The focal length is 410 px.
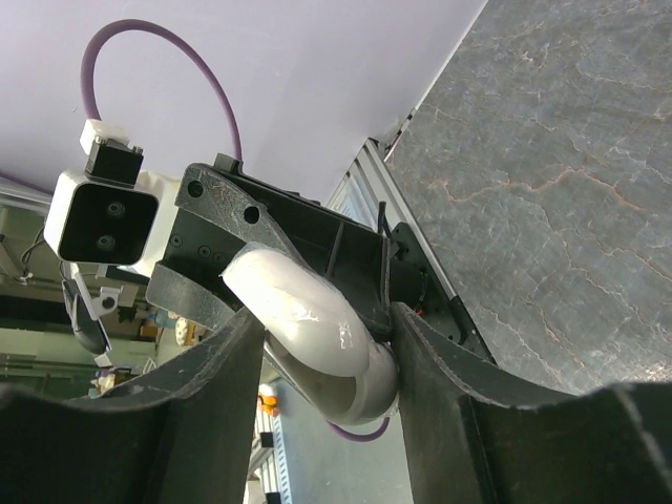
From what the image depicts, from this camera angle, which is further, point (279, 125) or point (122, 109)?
point (279, 125)

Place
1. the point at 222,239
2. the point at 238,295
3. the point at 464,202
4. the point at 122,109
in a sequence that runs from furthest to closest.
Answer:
the point at 122,109, the point at 464,202, the point at 222,239, the point at 238,295

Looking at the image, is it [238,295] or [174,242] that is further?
[174,242]

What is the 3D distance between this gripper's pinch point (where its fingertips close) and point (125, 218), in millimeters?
128

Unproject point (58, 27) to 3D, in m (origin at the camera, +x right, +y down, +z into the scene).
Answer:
(-0.344, -0.281, 0.507)

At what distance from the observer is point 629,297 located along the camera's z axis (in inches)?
12.31

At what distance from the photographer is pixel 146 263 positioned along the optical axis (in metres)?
0.22

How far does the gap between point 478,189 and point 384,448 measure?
0.34 m

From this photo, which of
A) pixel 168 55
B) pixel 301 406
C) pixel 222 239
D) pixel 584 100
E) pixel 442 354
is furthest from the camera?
pixel 301 406

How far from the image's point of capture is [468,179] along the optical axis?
48.9 centimetres

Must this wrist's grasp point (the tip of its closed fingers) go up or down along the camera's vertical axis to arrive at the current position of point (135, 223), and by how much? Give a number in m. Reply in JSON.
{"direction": "up", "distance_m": 0.036}

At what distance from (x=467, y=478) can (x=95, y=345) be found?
711 millimetres

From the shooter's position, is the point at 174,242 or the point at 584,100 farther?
the point at 584,100

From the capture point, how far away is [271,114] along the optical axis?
65.2 centimetres

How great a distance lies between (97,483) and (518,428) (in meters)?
0.05

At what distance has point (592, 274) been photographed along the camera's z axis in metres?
0.34

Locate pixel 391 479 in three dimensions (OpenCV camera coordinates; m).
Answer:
(0.068, 0.272, 0.489)

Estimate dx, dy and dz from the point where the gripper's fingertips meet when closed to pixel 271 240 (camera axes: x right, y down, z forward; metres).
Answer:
(-0.024, -0.025, 0.018)

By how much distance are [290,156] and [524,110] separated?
395mm

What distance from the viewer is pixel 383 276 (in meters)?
0.17

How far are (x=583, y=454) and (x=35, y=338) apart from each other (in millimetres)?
5937

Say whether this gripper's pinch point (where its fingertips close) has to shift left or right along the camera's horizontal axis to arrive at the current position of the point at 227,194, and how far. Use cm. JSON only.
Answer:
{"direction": "left", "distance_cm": 4.5}

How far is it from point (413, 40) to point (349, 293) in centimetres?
58.1

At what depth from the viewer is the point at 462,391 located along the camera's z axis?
70mm

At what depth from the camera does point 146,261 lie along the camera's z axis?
0.734 ft

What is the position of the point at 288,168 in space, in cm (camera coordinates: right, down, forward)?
(-8.1, -15.0, 73.2)

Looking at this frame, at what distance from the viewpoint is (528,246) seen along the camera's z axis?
1.309 feet
